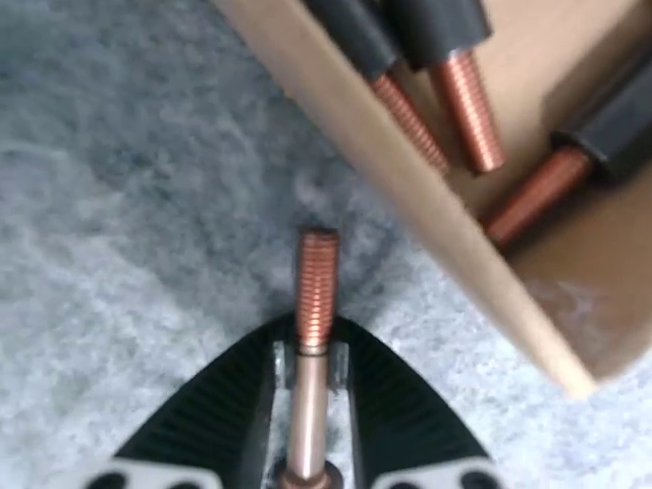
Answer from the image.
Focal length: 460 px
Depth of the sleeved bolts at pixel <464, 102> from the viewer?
Approximately 10.8 centimetres.
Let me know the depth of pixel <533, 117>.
I'd say 12.7 centimetres.
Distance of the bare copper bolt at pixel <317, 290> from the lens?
Roughly 11.6 centimetres.
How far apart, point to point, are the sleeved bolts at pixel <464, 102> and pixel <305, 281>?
About 5.8 centimetres apart.
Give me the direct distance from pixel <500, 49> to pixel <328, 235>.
Close to 6.6 centimetres.
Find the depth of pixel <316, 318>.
11.6 centimetres or so.
